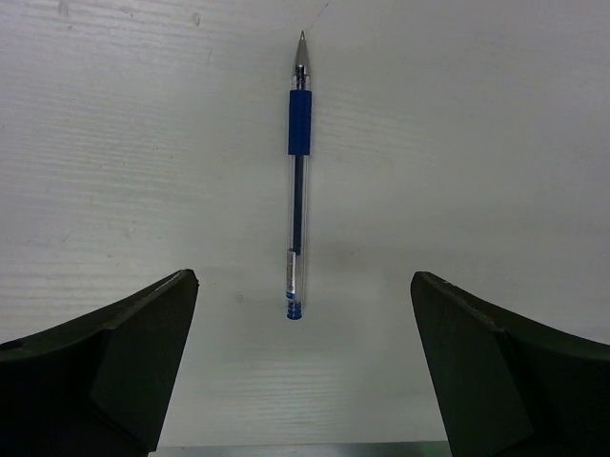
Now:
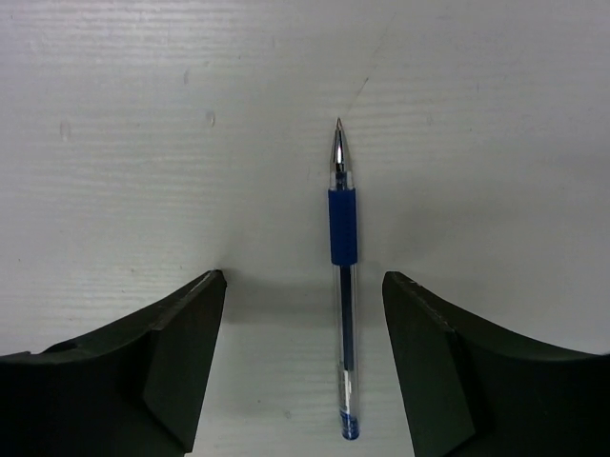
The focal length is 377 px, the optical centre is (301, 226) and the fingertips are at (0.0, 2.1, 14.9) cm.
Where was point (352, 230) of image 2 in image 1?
[307, 126]
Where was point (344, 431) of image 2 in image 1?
[289, 312]
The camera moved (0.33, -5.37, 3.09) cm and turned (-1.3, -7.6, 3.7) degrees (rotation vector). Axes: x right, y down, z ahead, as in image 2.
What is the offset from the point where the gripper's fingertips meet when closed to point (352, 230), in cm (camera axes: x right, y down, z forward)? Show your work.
In image 1: (307, 126)
Lens distortion: small
Without the rotation = (307, 126) rotated by (1.3, 7.6, -3.7) degrees = (351, 114)
Parallax in y = 114 - 230 = -116 px
Pixels from centre = 114 - 226 = -112 px
Depth = (focal length × move down - pixels from centre × move ahead) / parallax = (377 × (-5.37) - (-112) × 3.09) / (-116) = (-2024.49 - (-346.08)) / (-116) = -1678.41 / (-116) = 14.5 cm
Right of the camera = (x - centre x) × depth / focal length = (352 - 301) × 14.5 / 377 = 2.0 cm
Down from the camera = (y - centre y) × depth / focal length = (230 - 226) × 14.5 / 377 = 0.2 cm
From the fingertips = (right, down, depth) - fingertips = (2.0, 0.2, 14.5) - (0.0, 2.1, 14.9) = (2.0, -1.9, -0.4) cm
Would closing now pinch that exact spot? maybe
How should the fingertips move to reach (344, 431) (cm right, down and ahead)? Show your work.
In image 1: (289, 312)
Lens distortion: small
Without the rotation = (289, 312) rotated by (1.3, 7.6, -3.7) degrees = (344, 302)
Parallax in y = 302 - 431 = -129 px
Pixels from centre = 302 - 226 = 76 px
Depth = (focal length × move down - pixels from centre × move ahead) / parallax = (377 × (-5.37) - 76 × 3.09) / (-129) = (-2024.49 - 234.84) / (-129) = -2259.33 / (-129) = 17.5 cm
Right of the camera = (x - centre x) × depth / focal length = (344 - 301) × 17.5 / 377 = 2.0 cm
Down from the camera = (y - centre y) × depth / focal length = (431 - 226) × 17.5 / 377 = 9.5 cm
From the fingertips = (right, down, depth) - fingertips = (2.0, 9.5, 17.5) - (0.0, 2.1, 14.9) = (2.0, 7.4, 2.6) cm
Would closing now pinch that exact spot? no
